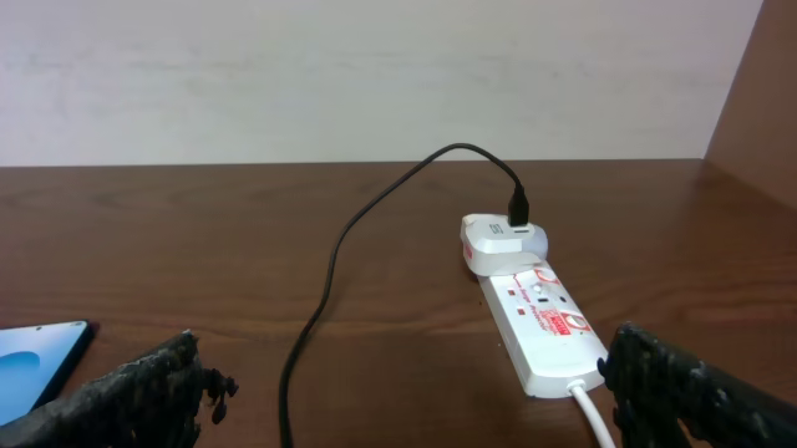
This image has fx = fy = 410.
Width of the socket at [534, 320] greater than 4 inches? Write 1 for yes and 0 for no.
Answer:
0
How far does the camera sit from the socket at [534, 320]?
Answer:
Around 0.306 metres.
